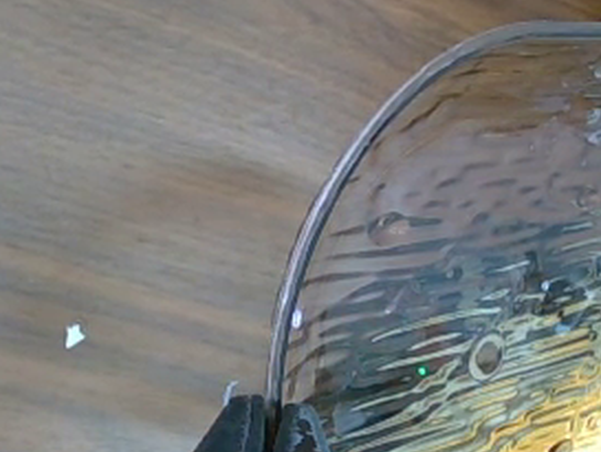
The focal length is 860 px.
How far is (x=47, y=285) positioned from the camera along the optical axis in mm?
269

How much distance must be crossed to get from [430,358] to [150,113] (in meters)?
0.150

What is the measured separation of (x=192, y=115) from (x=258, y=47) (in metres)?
0.035

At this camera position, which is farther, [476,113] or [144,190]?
[144,190]

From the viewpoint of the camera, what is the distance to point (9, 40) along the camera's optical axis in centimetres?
27.0

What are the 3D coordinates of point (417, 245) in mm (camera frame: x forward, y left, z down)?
(167, -23, 4)

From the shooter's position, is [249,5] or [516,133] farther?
[249,5]

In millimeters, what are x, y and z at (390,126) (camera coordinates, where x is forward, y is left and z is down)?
(157, -16, -18)

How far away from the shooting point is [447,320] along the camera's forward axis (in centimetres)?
17.4

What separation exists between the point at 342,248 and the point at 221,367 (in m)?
0.145

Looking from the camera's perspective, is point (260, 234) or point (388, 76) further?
point (388, 76)

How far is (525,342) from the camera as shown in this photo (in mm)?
185

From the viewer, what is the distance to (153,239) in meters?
0.283

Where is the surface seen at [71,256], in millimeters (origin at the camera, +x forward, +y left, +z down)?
(273, 72, 10)

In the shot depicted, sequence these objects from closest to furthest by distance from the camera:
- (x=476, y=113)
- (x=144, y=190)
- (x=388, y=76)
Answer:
(x=476, y=113) < (x=144, y=190) < (x=388, y=76)

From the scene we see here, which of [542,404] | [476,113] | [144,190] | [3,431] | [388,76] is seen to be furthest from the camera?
[388,76]

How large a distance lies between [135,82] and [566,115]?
15.3 cm

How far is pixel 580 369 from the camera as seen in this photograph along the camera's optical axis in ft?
0.633

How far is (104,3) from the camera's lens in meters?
0.282

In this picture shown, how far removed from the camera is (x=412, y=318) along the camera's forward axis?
0.169 m

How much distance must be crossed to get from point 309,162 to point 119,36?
7.6 cm

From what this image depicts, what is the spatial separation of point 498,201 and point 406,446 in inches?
2.10

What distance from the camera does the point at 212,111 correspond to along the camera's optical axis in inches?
11.56
